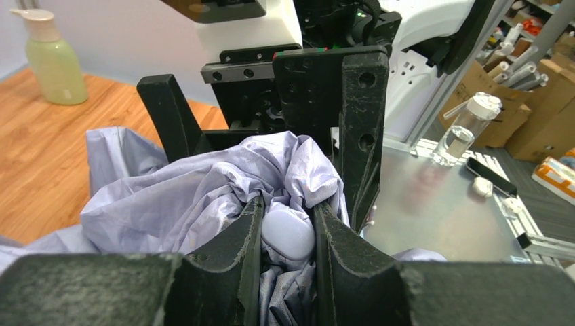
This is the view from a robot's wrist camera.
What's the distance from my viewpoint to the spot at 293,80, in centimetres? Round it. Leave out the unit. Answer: 16
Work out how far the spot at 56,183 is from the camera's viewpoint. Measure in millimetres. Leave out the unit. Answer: 507
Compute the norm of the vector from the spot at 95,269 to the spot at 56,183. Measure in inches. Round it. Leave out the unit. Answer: 24
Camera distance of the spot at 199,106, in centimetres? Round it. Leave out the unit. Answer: 75
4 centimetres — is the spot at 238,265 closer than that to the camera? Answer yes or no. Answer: No.
